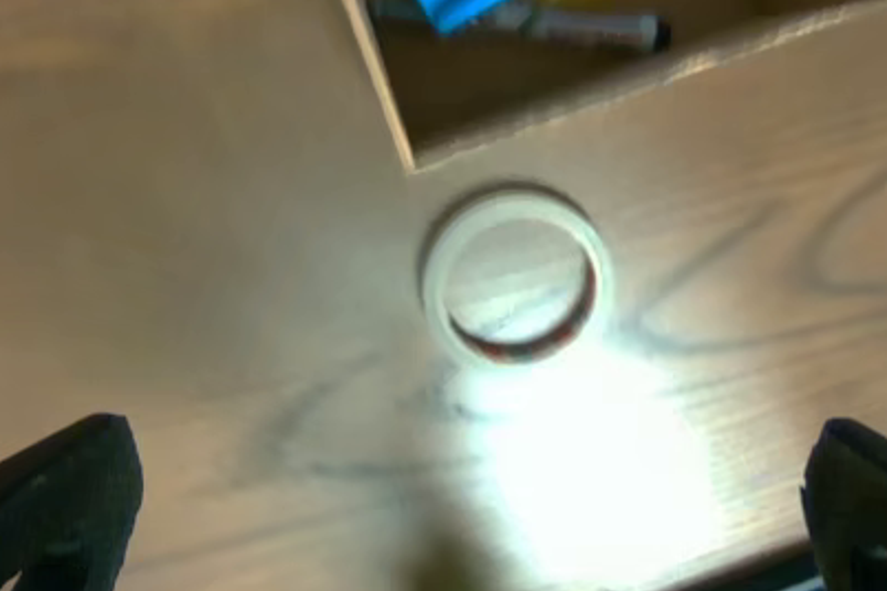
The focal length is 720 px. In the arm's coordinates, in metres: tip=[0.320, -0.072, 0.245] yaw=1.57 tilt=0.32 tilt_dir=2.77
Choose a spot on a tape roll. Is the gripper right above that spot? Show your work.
Tape roll: pixel (501, 208)
Spot straight below the gripper: (401, 187)
Gap right in the picture ≈ 0.048 m
Gap up in the picture ≈ -0.009 m
Picture right, in the arm's axes = (cos(yaw), sin(yaw)) = (cos(1.57), sin(1.57)) = (0.001, 1.000)
Picture up, in the arm's axes = (-sin(yaw), cos(yaw)) = (-1.000, 0.001)
Move = gap right × picture right + gap up × picture up = 0.048 × (0.001, 1.000) + (-0.009) × (-1.000, 0.001) = (0.009, 0.048) m
Goal = tip + move = (0.320, -0.072) + (0.009, 0.048) = (0.329, -0.024) m
Distance to move = √(0.009² + 0.048²) = 0.049 m
Lined up (within 0.02 m)? 0.049 ≥ 0.02, so no
